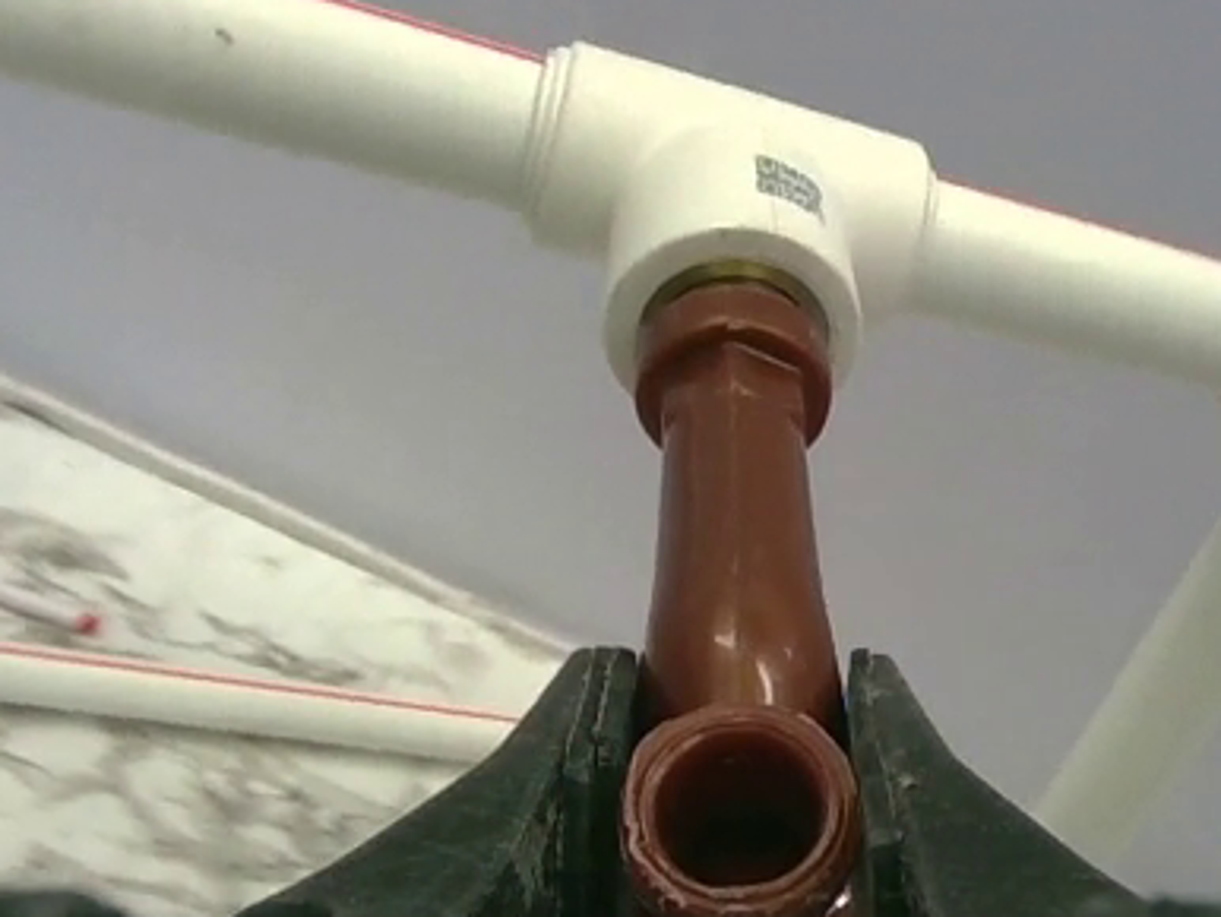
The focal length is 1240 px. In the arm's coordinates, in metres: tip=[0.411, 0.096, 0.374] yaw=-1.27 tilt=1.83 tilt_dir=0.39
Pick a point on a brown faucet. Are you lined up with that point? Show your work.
Brown faucet: at (738, 792)
Spot straight below the gripper: (745, 686)
Gap right in the picture ~ -0.005 m
Gap up in the picture ~ -0.032 m
Picture right, in the arm's axes = (cos(yaw), sin(yaw)) = (cos(-1.27), sin(-1.27)) = (0.296, -0.955)
Picture up, in the arm's axes = (-sin(yaw), cos(yaw)) = (0.955, 0.296)
Move = gap right * picture right + gap up * picture up = -0.005 * (0.296, -0.955) + (-0.032) * (0.955, 0.296) = (-0.032, -0.005) m
Goal = tip + move = (0.411, 0.096) + (-0.032, -0.005) = (0.379, 0.091) m
Length of the move = sqrt((-0.032)**2 + (-0.005)**2) = 0.032 m
Lined up (within 0.02 m)? 0.032 >= 0.02, so no
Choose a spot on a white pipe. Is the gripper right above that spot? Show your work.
White pipe: at (128, 23)
Spot straight below the gripper: (745, 686)
Gap right in the picture ~ -0.101 m
Gap up in the picture ~ 0.067 m
Picture right, in the arm's axes = (cos(yaw), sin(yaw)) = (cos(-1.27), sin(-1.27)) = (0.296, -0.955)
Picture up, in the arm's axes = (-sin(yaw), cos(yaw)) = (0.955, 0.296)
Move = gap right * picture right + gap up * picture up = -0.101 * (0.296, -0.955) + 0.067 * (0.955, 0.296) = (0.034, 0.116) m
Goal = tip + move = (0.411, 0.096) + (0.034, 0.116) = (0.445, 0.212) m
Length of the move = sqrt(0.034**2 + 0.116**2) = 0.121 m
Lined up (within 0.02 m)? 0.121 >= 0.02, so no
